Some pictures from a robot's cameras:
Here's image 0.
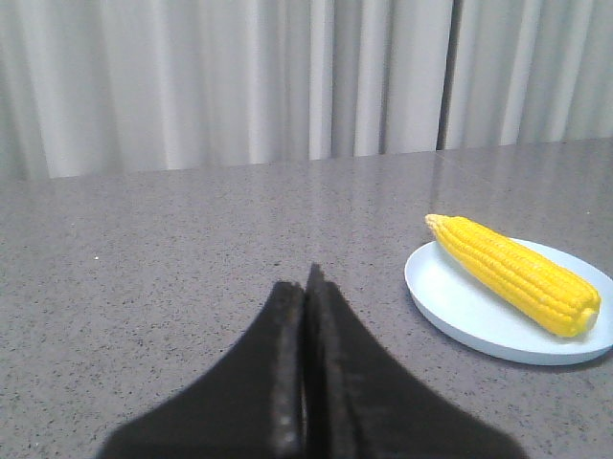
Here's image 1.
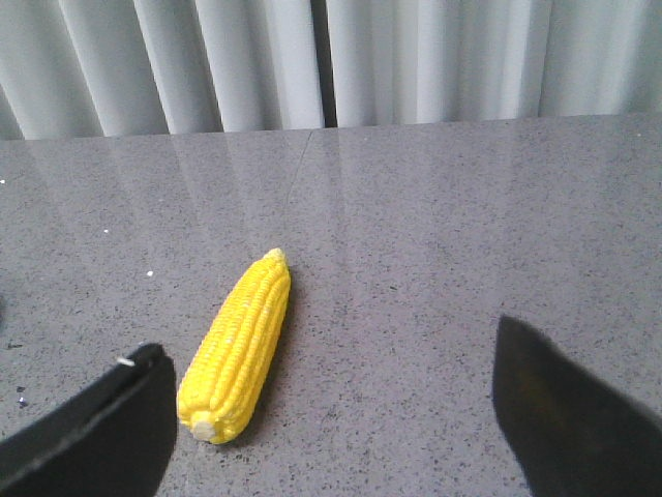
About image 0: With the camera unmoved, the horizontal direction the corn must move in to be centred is left.
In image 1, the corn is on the left.
